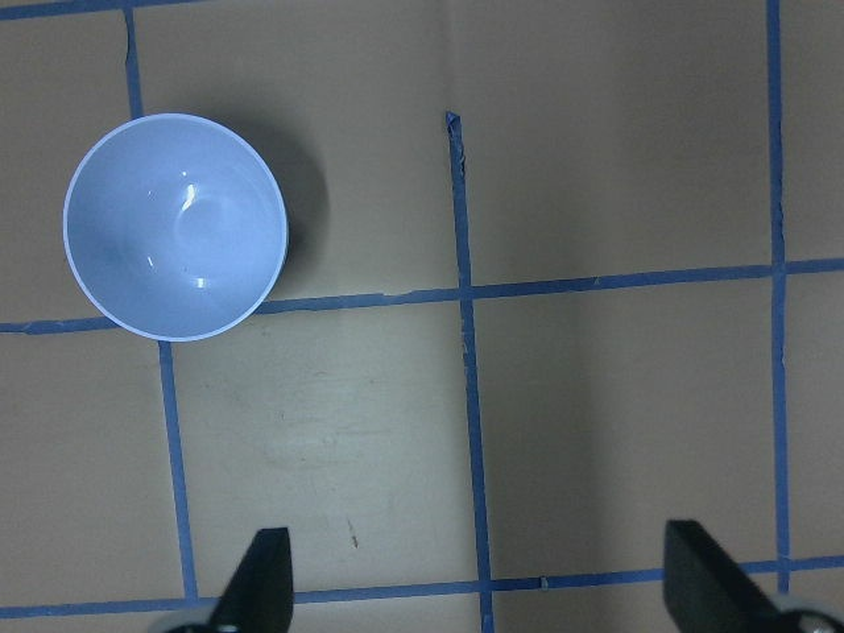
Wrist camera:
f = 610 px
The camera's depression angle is 85°.
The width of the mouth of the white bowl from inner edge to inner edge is 14.0 centimetres.
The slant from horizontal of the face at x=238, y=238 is 8°.
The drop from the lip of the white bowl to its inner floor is 6.2 centimetres.
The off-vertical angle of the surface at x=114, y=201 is 25°.
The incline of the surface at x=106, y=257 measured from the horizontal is 70°.
